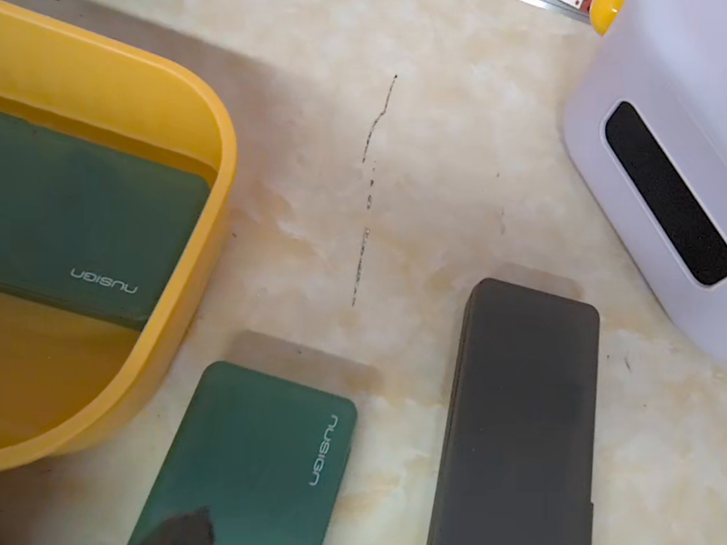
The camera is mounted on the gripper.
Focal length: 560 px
Answer this for the image: pixel <331, 123> closer to the camera than pixel <16, 348>?
No.

How far away does pixel <117, 512> sit from the point where this was shot? Measure in inches. A rough figure will do.
10 inches.

Depth estimate for pixel <357, 61>, please. Measure in inches. A rough figure will do.
14 inches.

How much farther away does pixel <534, 47> sit than pixel <700, 520>? Measure in inches. A rough figure will do.
4 inches.

How far is pixel <89, 469> from where the picture was taken? Measure in inches. A rough figure will do.
11 inches.

How far is pixel <357, 61> to pixel <534, 47>? Measure in inches. A rough figure will do.
5 inches.

